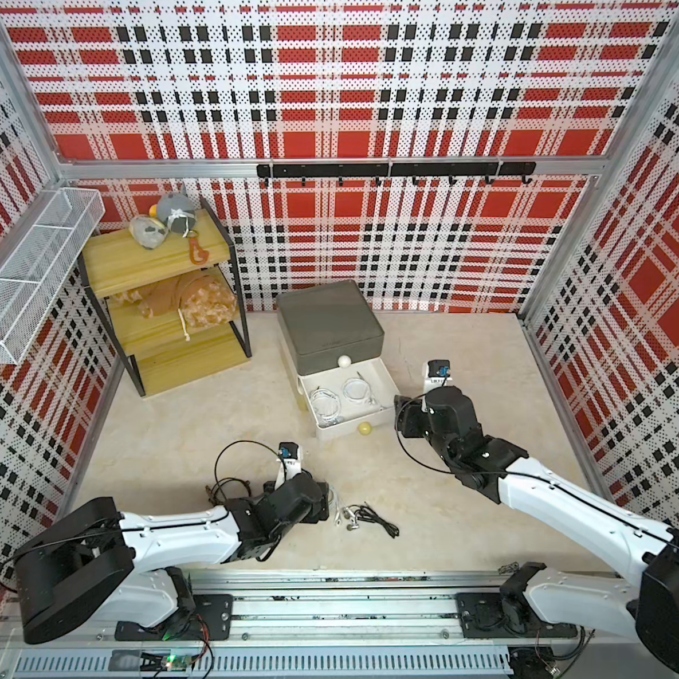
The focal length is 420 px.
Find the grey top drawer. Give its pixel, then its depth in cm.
(326, 325), 92.3 cm
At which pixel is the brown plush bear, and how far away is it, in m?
(204, 298), 0.901 m
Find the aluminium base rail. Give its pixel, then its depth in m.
(309, 624), 0.746 m
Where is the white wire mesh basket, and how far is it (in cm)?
(0, 329), 69.4 cm
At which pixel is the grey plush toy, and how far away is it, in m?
(177, 210), 0.876 m
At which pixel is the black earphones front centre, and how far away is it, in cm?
(363, 513), 86.9 cm
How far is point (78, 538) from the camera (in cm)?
45.1
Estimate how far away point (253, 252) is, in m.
1.13
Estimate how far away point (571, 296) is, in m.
1.09
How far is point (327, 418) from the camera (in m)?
0.92
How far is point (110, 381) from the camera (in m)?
1.15
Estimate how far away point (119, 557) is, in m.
0.44
